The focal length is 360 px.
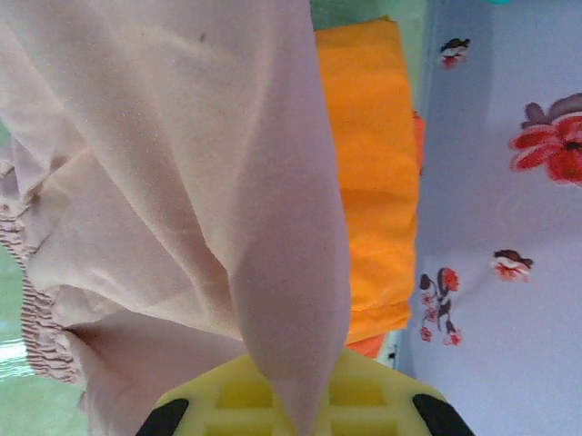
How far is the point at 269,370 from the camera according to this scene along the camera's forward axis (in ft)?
0.24

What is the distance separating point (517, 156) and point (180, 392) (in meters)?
0.42

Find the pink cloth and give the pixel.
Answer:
(182,163)

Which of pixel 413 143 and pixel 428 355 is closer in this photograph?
pixel 413 143

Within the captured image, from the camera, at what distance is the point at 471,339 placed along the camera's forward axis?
0.44 metres

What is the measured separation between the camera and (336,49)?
27.7cm

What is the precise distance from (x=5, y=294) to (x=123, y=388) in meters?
0.12

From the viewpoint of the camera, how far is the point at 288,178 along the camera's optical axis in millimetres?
96

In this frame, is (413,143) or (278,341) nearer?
(278,341)

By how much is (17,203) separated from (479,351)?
1.578 ft

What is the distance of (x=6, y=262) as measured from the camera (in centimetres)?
25.6

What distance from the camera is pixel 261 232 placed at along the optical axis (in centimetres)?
9.2

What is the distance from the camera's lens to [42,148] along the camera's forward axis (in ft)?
0.66

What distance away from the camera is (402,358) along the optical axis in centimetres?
51.7

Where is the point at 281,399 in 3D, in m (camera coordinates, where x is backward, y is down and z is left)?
(-0.063, 0.032, 0.002)

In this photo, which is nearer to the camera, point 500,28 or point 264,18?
point 264,18

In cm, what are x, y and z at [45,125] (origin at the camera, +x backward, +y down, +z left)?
(-19.6, -5.2, 13.8)

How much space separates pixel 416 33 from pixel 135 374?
1.394 ft
